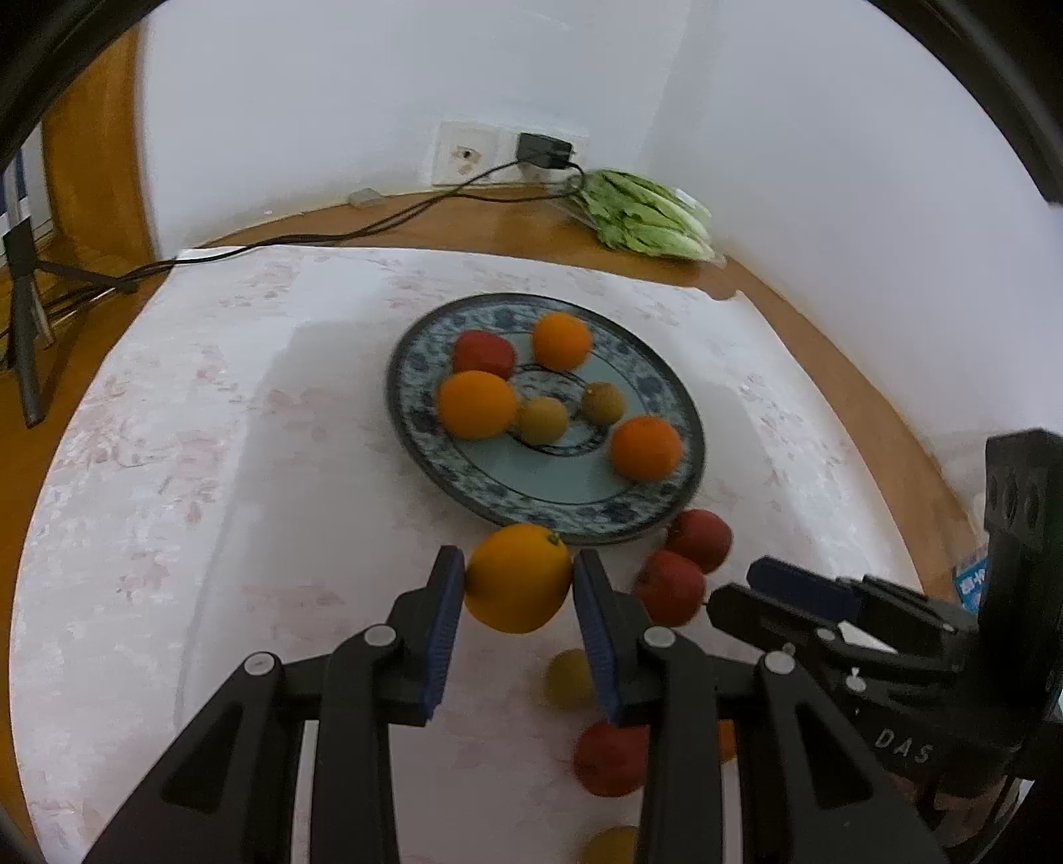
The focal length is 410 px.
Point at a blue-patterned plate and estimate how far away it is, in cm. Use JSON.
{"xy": [563, 487], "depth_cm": 19.1}
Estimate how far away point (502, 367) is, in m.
0.20
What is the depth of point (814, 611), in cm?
13.5
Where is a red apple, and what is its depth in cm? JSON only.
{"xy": [478, 349], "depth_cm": 19.8}
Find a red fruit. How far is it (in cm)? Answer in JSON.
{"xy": [699, 535], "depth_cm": 16.6}
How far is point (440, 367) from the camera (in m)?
0.22
